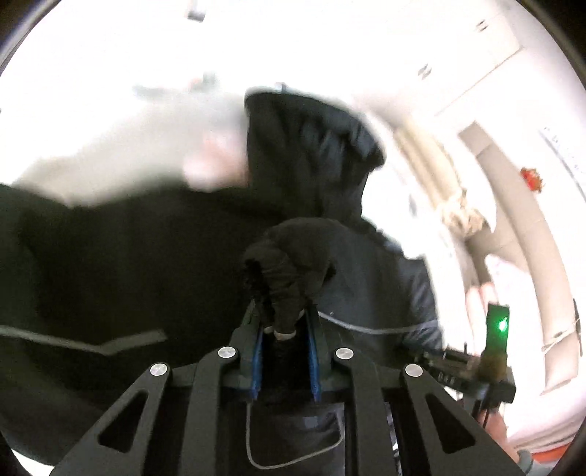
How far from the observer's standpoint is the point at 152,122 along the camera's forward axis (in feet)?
0.74

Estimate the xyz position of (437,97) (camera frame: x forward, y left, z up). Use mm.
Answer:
(1309, -1294, 1335)

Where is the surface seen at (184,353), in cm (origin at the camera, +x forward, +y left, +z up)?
(14.4, 7.8, -7.7)

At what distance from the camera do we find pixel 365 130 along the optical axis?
0.34m

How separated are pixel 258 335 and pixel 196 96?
38.6 centimetres

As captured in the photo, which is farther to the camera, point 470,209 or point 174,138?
point 470,209

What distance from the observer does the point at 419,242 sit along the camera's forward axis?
53.6cm

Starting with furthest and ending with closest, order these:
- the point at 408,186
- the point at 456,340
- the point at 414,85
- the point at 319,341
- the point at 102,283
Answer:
the point at 414,85, the point at 408,186, the point at 456,340, the point at 102,283, the point at 319,341

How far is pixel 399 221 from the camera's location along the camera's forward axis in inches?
19.96

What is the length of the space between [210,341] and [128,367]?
7.0 centimetres

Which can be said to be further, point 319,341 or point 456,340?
point 456,340

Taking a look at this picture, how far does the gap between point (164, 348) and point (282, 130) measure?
305 mm

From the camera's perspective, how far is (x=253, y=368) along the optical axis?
7.2 centimetres

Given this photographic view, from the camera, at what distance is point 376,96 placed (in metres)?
1.42

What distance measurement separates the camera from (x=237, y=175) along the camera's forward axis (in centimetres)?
26.8

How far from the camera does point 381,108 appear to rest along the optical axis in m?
1.51

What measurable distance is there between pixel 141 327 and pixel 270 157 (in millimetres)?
235

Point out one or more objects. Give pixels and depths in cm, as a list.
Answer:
- black hooded jacket (154, 263): 15.7 cm
- bed (121, 146): 18.7 cm
